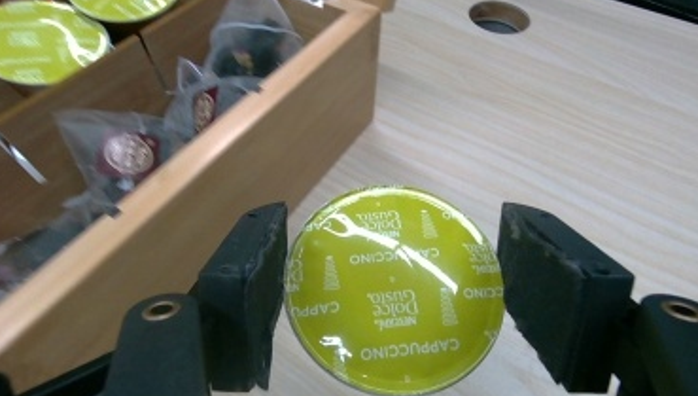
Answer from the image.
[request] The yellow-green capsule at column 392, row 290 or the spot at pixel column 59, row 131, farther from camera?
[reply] Probably the spot at pixel column 59, row 131.
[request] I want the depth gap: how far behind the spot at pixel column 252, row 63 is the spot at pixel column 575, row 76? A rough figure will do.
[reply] 9 cm behind.
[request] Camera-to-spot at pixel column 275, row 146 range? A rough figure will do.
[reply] Estimated at 18 cm.
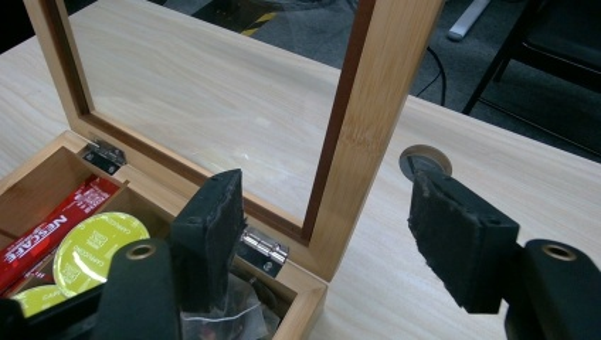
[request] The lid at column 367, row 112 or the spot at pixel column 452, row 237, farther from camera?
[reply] Probably the lid at column 367, row 112.
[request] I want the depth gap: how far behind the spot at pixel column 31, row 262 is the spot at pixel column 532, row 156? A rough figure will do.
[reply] 10 cm behind.
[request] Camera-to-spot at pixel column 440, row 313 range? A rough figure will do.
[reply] Estimated at 23 cm.
